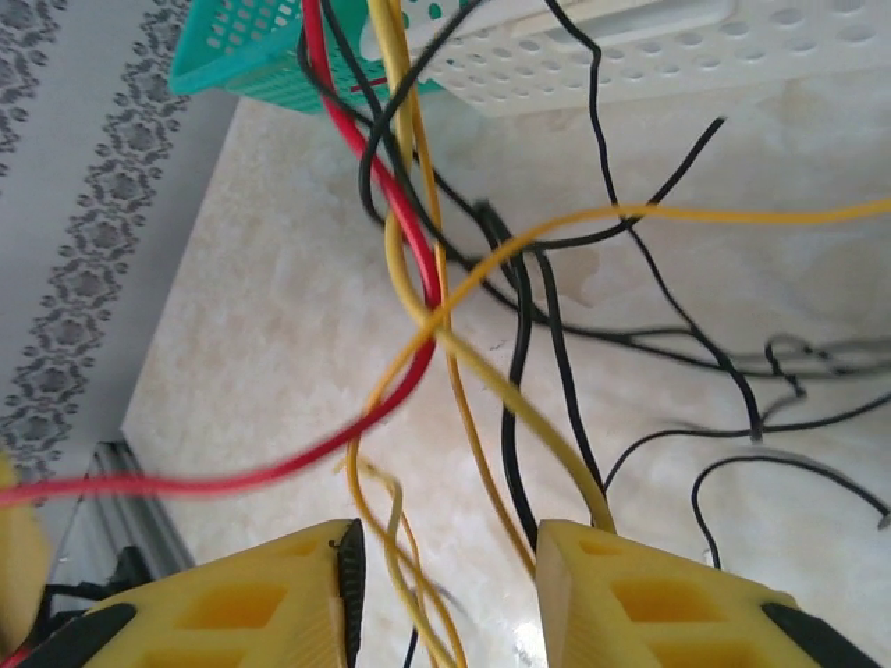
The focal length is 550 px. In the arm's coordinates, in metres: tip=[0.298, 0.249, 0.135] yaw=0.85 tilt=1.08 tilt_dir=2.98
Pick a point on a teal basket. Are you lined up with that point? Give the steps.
Teal basket: at (248, 52)
Where the gripper would land if it went straight down: (715, 552)
Offset right in the image ~ -0.156 m
Offset up in the image ~ 0.254 m
Image right, in the arm's axes = (cos(yaw), sin(yaw)) = (cos(0.85), sin(0.85)) = (0.660, 0.751)
Image up, in the arm's axes = (-sin(yaw), cos(yaw)) = (-0.751, 0.660)
Move = offset right * image right + offset up * image up = -0.156 * (0.660, 0.751) + 0.254 * (-0.751, 0.660) = (-0.294, 0.050) m
Goal = tip + move = (0.298, 0.249) + (-0.294, 0.050) = (0.004, 0.299) m
Length of the move = sqrt((-0.294)**2 + 0.050**2) = 0.298 m
Lined up (within 0.02 m)? 0.298 >= 0.02, so no
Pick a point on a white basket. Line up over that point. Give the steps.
White basket: at (666, 48)
Where the gripper would land if it went straight down: (715, 552)
Offset right in the image ~ 0.028 m (measured parallel to the ground, though from here the point appears left of the landing spot)
Offset up in the image ~ 0.165 m
Image right, in the arm's axes = (cos(yaw), sin(yaw)) = (cos(0.85), sin(0.85)) = (0.660, 0.751)
Image up, in the arm's axes = (-sin(yaw), cos(yaw)) = (-0.751, 0.660)
Move = offset right * image right + offset up * image up = 0.028 * (0.660, 0.751) + 0.165 * (-0.751, 0.660) = (-0.105, 0.130) m
Goal = tip + move = (0.298, 0.249) + (-0.105, 0.130) = (0.193, 0.379) m
Length of the move = sqrt((-0.105)**2 + 0.130**2) = 0.167 m
Lined up before moving (within 0.02 m)? 0.167 >= 0.02, so no
